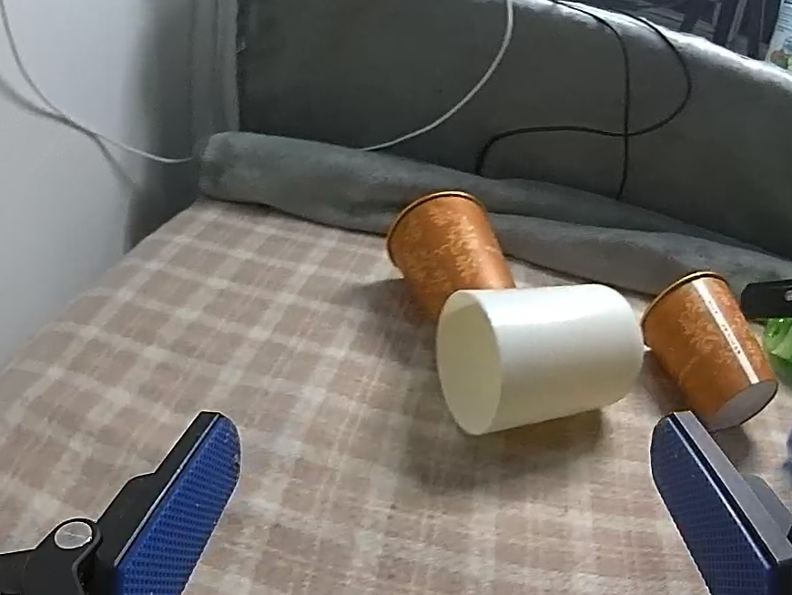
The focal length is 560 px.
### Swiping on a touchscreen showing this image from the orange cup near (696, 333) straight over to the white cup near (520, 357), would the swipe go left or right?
left

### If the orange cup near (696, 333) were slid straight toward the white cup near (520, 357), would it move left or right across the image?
left

